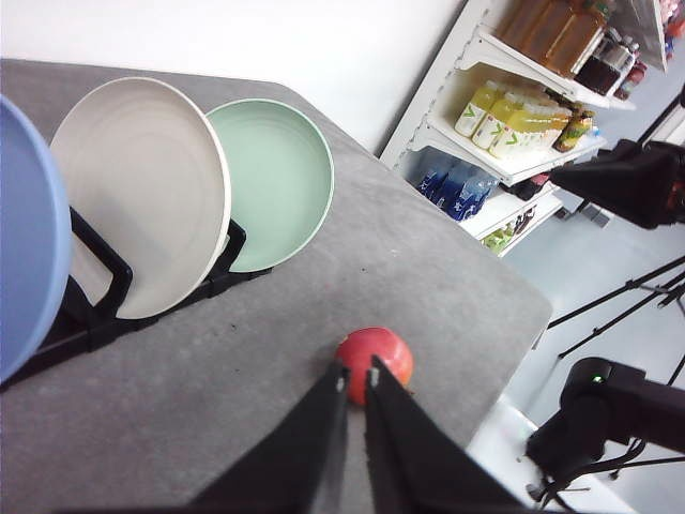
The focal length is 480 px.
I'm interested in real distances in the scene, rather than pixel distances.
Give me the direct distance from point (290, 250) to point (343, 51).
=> 89.2 cm
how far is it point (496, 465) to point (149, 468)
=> 36.2 cm
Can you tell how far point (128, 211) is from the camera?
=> 44.6 cm
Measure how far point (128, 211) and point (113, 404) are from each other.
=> 17.0 cm
